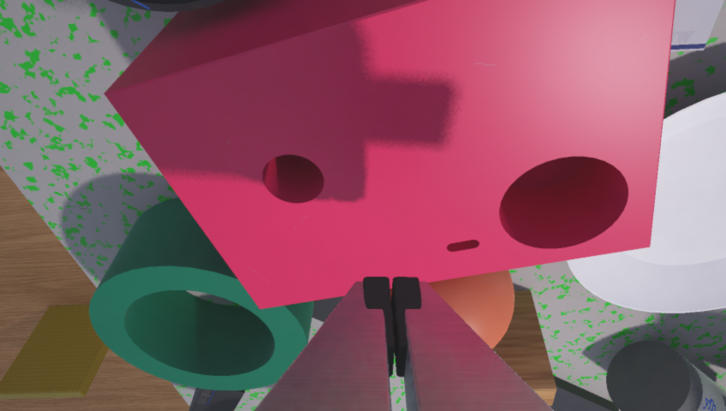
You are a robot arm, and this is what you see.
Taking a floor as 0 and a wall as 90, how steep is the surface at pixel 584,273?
37 deg

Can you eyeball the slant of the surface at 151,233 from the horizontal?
90 deg

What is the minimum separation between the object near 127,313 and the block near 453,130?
0.015 m

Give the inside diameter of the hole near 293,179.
0.019 m

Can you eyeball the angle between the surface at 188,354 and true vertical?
0 deg

